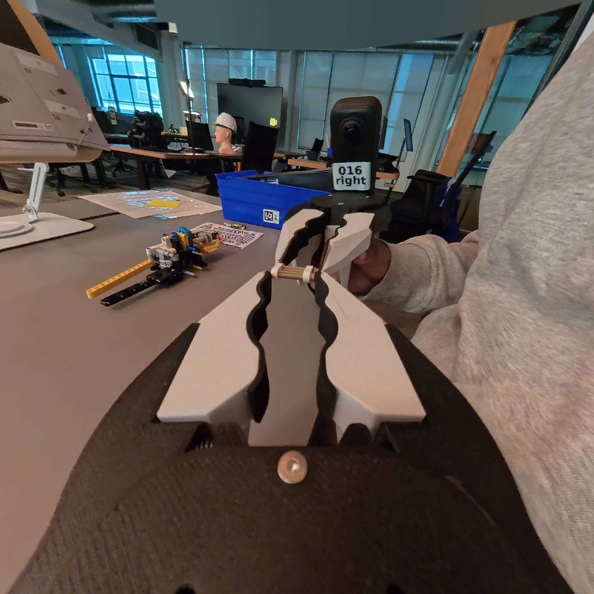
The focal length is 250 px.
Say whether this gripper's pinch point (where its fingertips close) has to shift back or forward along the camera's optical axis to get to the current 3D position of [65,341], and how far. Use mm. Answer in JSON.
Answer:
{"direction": "forward", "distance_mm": 85}

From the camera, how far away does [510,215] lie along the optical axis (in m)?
0.200

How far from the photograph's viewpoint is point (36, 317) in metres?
0.261

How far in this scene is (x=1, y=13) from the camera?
1.182ft

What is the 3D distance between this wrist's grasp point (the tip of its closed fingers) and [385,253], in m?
0.173

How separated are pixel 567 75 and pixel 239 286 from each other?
36.8 cm

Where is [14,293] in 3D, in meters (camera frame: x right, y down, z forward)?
(-0.332, -0.005, 0.292)

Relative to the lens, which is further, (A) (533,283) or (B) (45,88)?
(B) (45,88)

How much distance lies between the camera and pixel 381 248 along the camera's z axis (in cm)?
28.3

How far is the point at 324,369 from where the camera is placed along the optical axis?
7.8 centimetres

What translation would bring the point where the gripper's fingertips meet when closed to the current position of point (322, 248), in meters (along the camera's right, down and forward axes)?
(0.026, -0.035, 0.101)

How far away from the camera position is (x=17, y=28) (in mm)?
373

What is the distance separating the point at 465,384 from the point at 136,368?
0.259m

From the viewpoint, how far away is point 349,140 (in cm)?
23.6

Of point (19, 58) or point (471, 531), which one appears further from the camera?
point (19, 58)

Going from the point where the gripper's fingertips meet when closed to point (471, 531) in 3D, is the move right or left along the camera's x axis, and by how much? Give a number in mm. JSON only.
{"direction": "right", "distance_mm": 30}

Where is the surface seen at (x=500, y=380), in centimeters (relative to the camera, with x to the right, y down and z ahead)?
(12.3, 5.1, 15.0)

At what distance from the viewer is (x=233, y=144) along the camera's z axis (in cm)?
339.0

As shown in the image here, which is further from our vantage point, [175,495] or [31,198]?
[31,198]

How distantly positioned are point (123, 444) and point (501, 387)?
0.609ft

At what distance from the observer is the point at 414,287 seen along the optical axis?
0.307 m

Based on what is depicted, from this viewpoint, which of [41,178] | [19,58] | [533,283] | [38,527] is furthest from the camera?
[41,178]

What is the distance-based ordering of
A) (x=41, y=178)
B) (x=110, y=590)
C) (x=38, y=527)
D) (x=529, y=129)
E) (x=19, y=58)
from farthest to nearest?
(x=41, y=178) > (x=19, y=58) > (x=529, y=129) > (x=38, y=527) > (x=110, y=590)

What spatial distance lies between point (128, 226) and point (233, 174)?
0.297 metres

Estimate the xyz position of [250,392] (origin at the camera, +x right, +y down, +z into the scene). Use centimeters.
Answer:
(-1.3, 2.7, 6.9)

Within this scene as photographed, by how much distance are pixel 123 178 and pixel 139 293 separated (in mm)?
5626

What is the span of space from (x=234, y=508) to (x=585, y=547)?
13.8cm
